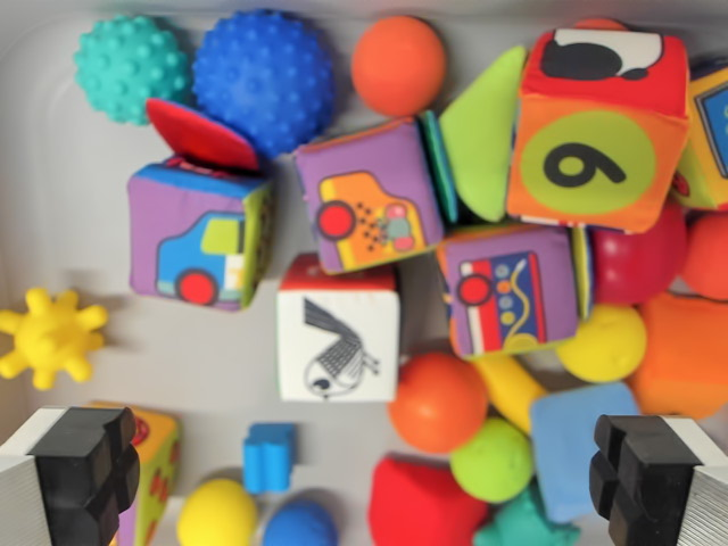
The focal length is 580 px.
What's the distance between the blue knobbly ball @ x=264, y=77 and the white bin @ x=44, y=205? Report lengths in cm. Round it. 21 cm.
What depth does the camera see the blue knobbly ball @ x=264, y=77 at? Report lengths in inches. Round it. 13 in.
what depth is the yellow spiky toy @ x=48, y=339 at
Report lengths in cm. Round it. 40 cm.
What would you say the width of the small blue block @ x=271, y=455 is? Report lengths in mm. 38 mm.
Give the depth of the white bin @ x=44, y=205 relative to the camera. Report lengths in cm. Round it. 42 cm.
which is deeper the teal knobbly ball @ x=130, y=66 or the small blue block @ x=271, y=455 The small blue block.
